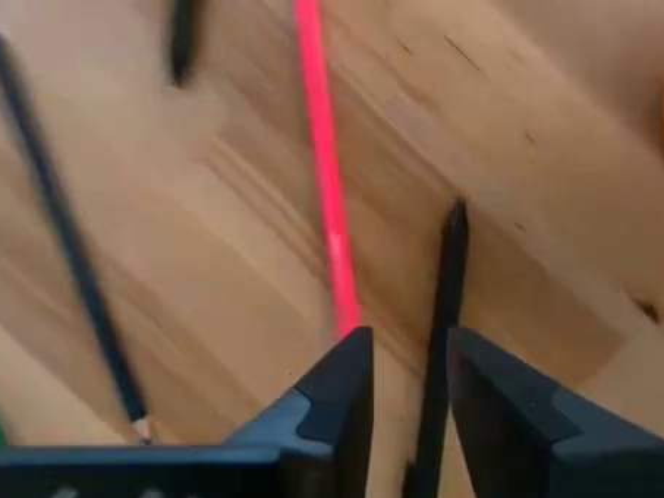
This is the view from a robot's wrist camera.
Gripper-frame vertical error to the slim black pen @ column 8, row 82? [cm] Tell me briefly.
The gripper should go 5.8 cm up.
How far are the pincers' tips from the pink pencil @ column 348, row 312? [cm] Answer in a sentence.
The Euclidean distance from the gripper fingertips to the pink pencil @ column 348, row 312 is 7.5 cm.
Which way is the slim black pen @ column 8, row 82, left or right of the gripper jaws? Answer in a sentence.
To bring the tool in line with the slim black pen @ column 8, row 82, nudge it left.
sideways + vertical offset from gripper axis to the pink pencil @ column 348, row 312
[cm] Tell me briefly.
Move 2.0 cm left and 2.5 cm down.
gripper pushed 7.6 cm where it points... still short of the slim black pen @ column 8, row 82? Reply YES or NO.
YES
